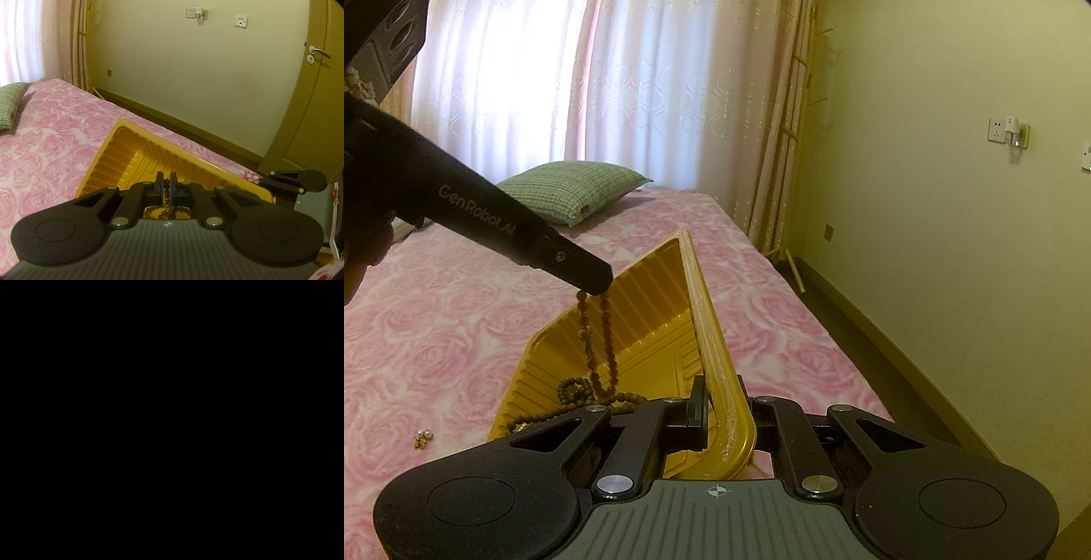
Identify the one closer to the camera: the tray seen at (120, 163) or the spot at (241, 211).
spot at (241, 211)

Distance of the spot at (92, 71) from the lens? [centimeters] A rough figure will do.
178

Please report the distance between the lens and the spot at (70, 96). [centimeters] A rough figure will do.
65

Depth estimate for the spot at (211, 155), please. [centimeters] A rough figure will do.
42

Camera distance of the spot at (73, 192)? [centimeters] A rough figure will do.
29

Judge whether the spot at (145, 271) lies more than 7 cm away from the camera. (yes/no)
No

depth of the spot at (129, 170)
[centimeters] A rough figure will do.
29

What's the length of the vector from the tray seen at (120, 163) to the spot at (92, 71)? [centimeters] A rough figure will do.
195

